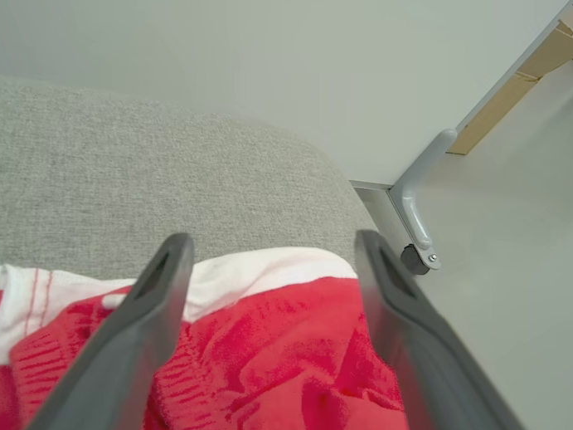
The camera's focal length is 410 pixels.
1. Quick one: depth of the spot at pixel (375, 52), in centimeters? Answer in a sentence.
The range from the camera to the spot at pixel (375, 52) is 60.7 cm.
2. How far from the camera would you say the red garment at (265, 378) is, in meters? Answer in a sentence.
The camera sees the red garment at (265, 378) at a depth of 0.140 m.
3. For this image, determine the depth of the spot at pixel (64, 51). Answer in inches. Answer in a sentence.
The spot at pixel (64, 51) is at a depth of 18.5 in.
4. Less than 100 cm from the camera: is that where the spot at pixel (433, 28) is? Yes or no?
yes
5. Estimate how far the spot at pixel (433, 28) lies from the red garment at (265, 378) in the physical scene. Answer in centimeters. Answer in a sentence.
The direct distance between the red garment at (265, 378) and the spot at pixel (433, 28) works out to 60.9 cm.
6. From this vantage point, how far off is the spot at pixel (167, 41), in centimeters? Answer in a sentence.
The spot at pixel (167, 41) is at a depth of 50.1 cm.
